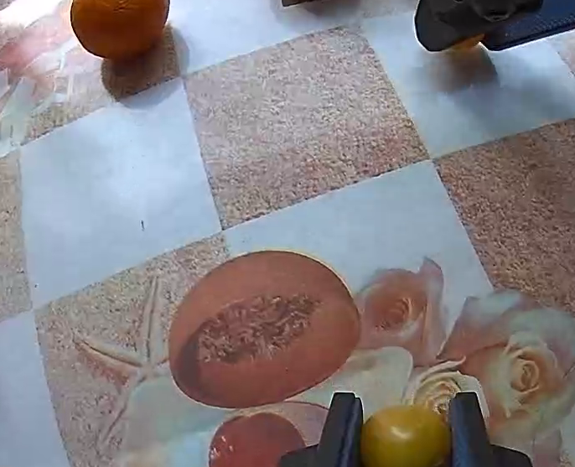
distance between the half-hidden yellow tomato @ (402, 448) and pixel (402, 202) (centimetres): 7.2
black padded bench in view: no
